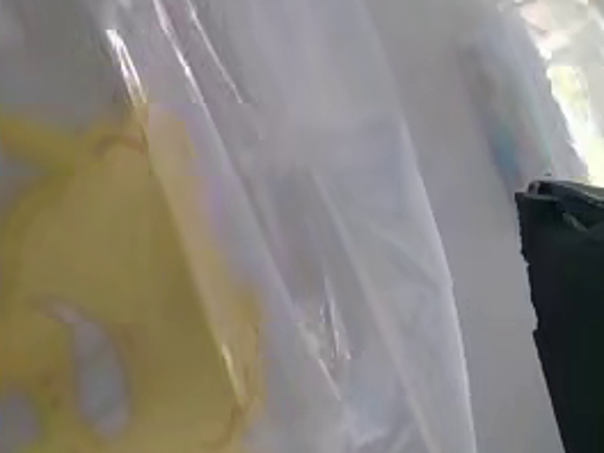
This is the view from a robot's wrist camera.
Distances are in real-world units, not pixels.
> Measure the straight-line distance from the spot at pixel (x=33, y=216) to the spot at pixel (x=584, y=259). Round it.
0.07 m.
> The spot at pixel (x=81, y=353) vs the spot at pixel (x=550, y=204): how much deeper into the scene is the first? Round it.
0.03 m.
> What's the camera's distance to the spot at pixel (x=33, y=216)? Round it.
0.13 m.
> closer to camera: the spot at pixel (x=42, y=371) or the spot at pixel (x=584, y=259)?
The spot at pixel (x=584, y=259).
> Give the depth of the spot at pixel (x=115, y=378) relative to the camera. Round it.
0.14 m.
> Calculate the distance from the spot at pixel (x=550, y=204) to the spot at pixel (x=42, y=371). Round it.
0.07 m.
